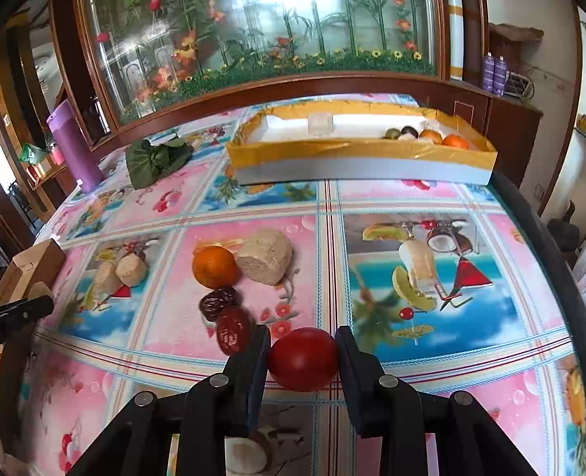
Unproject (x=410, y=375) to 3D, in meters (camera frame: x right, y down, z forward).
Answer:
(0.064, 0.073, 0.113)

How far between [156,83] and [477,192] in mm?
1462

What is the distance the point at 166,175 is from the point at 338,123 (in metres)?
0.273

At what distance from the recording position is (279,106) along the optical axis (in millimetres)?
372

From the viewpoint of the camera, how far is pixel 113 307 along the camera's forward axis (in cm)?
17.9

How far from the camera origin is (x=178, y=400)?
6.3 cm

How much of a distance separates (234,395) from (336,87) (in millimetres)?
1234

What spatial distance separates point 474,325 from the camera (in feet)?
0.405

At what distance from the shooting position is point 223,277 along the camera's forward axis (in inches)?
6.50

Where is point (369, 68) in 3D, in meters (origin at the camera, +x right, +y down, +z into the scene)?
(0.354, -0.833, 0.987)

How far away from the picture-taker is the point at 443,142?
0.263 m

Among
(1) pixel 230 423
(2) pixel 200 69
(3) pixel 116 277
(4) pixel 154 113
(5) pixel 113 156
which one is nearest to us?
(1) pixel 230 423

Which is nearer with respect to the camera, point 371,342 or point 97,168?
point 371,342

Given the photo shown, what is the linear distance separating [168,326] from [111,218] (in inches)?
9.33

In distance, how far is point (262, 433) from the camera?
0.102 m

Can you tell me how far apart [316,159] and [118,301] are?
0.227 metres

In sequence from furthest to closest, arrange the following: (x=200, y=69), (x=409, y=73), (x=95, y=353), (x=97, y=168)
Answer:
(x=200, y=69), (x=409, y=73), (x=97, y=168), (x=95, y=353)

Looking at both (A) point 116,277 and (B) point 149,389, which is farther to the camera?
(A) point 116,277

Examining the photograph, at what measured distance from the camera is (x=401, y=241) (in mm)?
184

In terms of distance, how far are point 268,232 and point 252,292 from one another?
0.043 metres

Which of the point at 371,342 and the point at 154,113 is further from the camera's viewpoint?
the point at 154,113

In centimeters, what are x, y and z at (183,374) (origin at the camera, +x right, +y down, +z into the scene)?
(-7.0, 8.4, 13.2)

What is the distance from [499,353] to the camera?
4.14 inches
